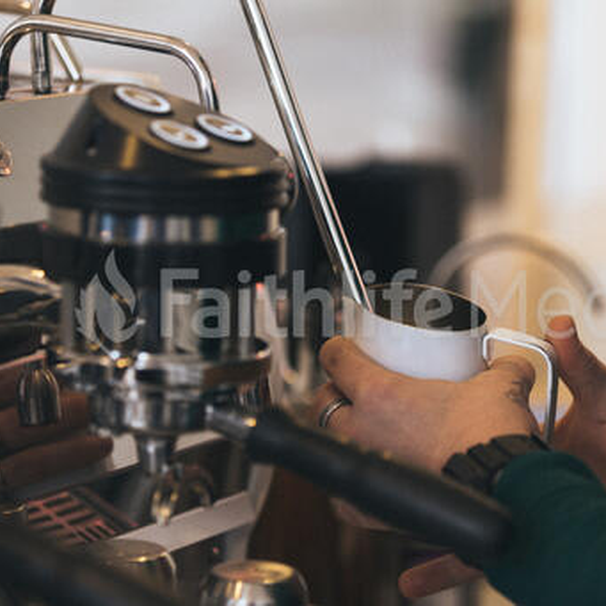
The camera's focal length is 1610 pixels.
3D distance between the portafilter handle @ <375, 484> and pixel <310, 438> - 3.6 cm.
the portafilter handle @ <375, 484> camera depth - 64.3 cm.
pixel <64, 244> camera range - 66.0 cm.
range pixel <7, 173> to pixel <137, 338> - 19.3 cm.
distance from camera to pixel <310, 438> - 66.0 cm.
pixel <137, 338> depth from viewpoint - 66.8 cm.
